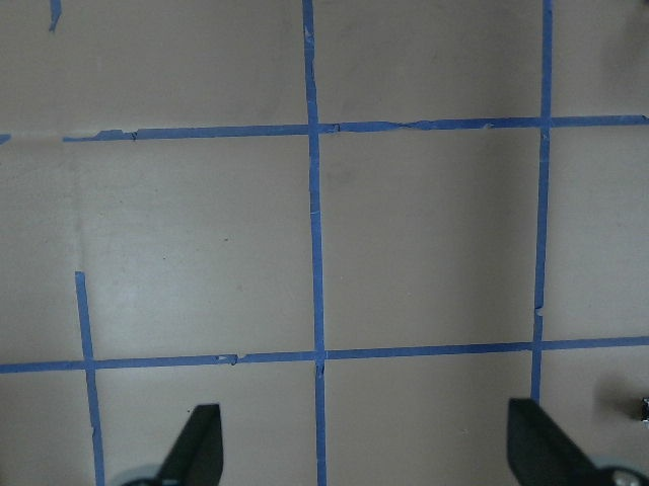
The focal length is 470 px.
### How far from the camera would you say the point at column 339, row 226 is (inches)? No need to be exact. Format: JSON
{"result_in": 19}

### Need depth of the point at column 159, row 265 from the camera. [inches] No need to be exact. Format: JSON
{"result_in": 19}

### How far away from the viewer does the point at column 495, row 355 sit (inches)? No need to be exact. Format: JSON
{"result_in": 20}

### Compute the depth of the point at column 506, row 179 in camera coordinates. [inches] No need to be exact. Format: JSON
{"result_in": 19}

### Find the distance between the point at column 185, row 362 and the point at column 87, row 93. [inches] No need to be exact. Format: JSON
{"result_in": 12}

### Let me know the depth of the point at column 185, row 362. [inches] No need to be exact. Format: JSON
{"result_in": 20}

